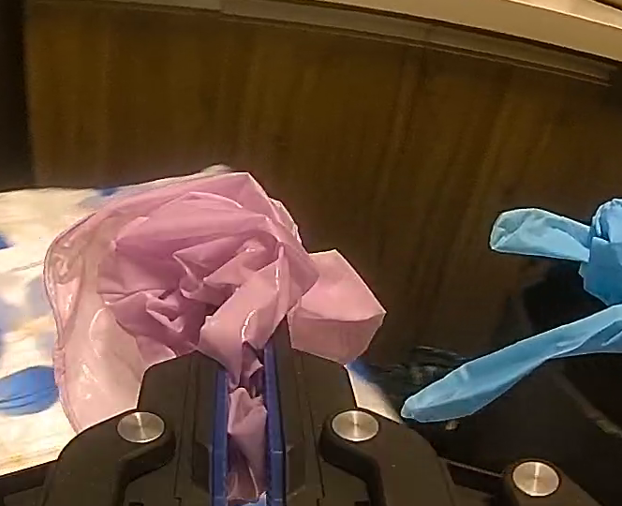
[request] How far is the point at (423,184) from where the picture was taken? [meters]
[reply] That's 0.868 m.
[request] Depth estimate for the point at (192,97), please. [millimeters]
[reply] Maybe 815 mm.
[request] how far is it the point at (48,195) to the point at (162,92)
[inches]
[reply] Best guess: 16.0 in.
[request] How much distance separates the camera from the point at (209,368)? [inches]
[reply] It's 3.9 in away.
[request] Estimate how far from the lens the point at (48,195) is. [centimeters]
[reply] About 45.4 cm from the camera.
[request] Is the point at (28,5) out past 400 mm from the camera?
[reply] yes
